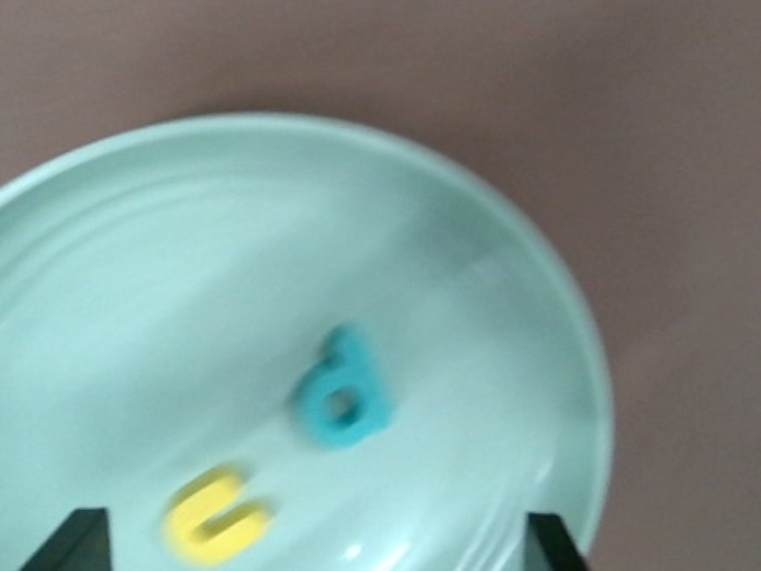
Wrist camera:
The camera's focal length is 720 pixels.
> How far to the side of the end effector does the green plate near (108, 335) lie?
Left by 2.2 inches.
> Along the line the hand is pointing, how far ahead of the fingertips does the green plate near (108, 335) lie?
~1.0 inches.
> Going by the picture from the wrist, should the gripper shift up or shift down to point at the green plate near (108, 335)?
Up.
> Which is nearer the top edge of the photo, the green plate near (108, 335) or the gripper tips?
The green plate near (108, 335).
